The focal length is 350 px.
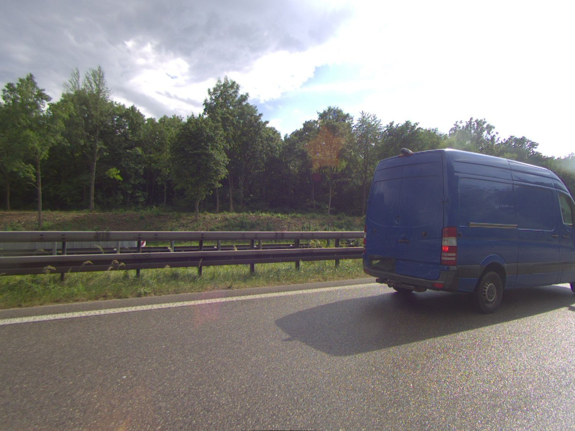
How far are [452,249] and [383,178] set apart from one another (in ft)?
4.79

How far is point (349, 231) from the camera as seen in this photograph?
247 inches

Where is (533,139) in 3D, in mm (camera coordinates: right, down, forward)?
(46619, -13780, 67997)

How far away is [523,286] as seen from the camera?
26.4 ft

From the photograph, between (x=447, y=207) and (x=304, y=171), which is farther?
(x=304, y=171)

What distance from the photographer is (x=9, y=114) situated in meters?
33.1

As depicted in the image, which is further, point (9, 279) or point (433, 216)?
point (9, 279)

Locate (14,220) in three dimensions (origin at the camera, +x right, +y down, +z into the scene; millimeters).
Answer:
(-28974, 527, 37142)

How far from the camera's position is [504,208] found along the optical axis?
20.4ft

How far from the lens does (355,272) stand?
6086 millimetres

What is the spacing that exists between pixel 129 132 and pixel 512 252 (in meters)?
54.0

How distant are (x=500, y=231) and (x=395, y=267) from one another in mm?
2201

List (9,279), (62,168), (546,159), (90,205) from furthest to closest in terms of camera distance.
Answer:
(546,159) > (62,168) > (90,205) > (9,279)

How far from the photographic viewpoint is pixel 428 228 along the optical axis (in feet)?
17.0

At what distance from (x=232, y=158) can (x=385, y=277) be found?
47.0 meters

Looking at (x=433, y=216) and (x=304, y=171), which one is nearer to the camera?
(x=433, y=216)

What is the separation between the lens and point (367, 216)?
19.4 feet

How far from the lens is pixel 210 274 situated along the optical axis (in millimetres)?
7934

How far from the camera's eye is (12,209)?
40.4m

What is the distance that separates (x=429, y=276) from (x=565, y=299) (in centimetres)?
382

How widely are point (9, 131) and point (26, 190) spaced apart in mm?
19020

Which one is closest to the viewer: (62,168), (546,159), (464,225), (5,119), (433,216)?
(433,216)

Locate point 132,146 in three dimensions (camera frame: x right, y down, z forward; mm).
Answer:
(-21980, -9448, 50006)
